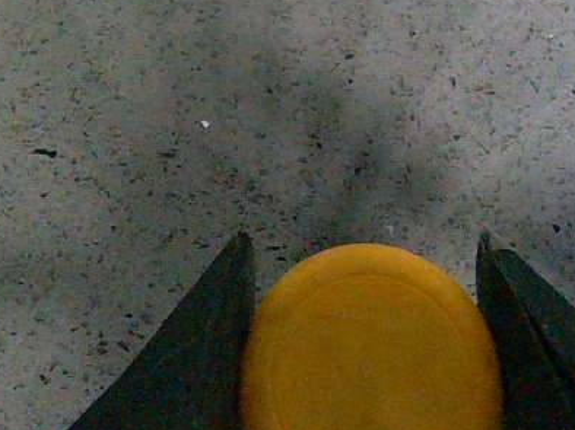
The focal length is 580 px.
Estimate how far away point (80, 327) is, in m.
0.151
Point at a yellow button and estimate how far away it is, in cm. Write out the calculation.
Position in the image: (371, 368)
Endpoints: (244, 357), (495, 357)
Span in the image = 495 − 244 = 251 px
Physical span ≈ 3.6 cm
Distance from the camera = focal length × physical span ÷ span in the image = 580 × 3.6 ÷ 251 = 8.3 cm
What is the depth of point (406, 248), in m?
0.167
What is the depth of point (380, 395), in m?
0.079
